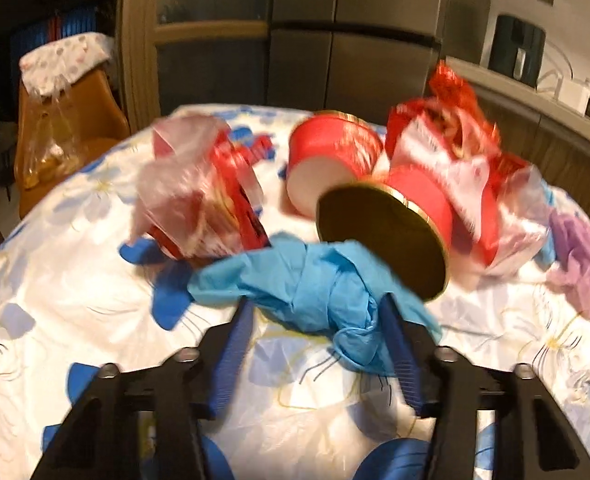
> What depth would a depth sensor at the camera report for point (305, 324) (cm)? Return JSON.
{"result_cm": 12.4}
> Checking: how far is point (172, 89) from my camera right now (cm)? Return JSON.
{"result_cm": 89.0}
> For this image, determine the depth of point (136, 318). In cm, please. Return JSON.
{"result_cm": 12.2}
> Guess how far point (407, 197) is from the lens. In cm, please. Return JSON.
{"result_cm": 12.4}
